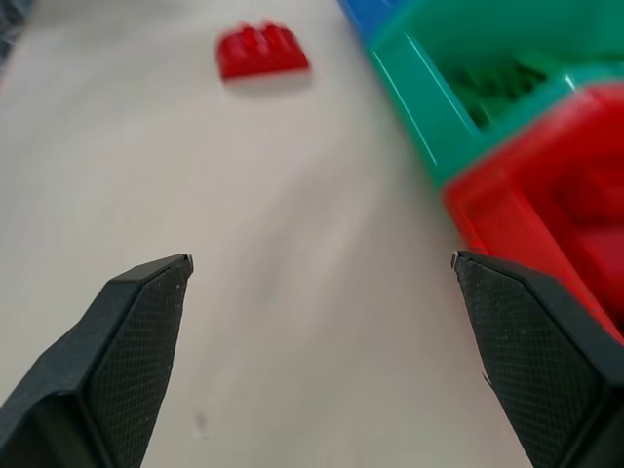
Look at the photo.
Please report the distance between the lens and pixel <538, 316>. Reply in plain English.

The z-distance from the camera to pixel <538, 316> is 6.8 centimeters.

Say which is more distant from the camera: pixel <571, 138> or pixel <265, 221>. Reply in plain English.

Comparing pixel <571, 138> with pixel <265, 221>, the object at greater depth is pixel <265, 221>.

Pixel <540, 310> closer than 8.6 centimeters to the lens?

yep

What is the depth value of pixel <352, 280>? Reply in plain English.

The distance from the camera to pixel <352, 280> comes out to 17.6 centimeters.

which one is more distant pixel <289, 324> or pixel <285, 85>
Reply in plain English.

Of pixel <289, 324> and pixel <285, 85>, the camera is farther from pixel <285, 85>.

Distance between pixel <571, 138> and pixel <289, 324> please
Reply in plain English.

From pixel <571, 138> to pixel <289, 324> it is 13.0 centimeters.

